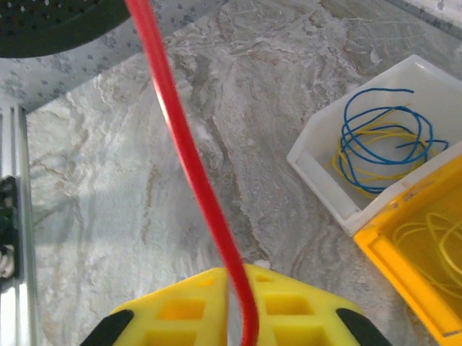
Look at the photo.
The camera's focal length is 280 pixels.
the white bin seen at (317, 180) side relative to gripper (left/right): right
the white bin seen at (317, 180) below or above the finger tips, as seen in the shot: above
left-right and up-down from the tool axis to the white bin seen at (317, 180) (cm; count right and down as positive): [9.7, 7.2]
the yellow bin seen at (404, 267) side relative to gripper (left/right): right
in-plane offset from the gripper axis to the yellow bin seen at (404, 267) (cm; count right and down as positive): [15.6, 11.3]
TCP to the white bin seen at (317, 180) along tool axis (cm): 21.6
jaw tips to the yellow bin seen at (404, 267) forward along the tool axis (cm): 12.2
